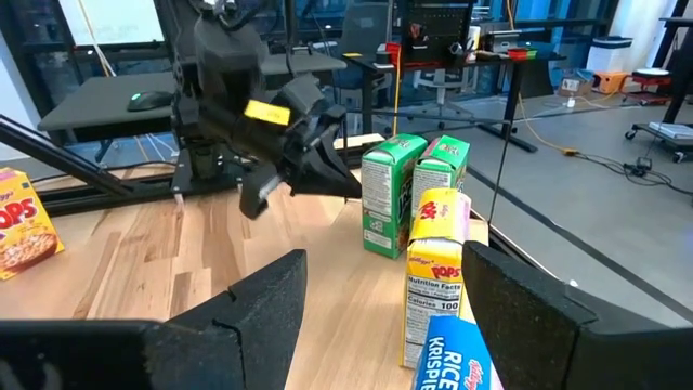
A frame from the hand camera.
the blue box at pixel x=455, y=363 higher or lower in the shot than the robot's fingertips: Lower.
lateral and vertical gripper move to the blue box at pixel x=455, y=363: Right: 3 centimeters, down: 6 centimeters.
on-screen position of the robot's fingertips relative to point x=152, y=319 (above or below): Above.
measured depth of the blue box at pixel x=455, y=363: 14 centimeters.
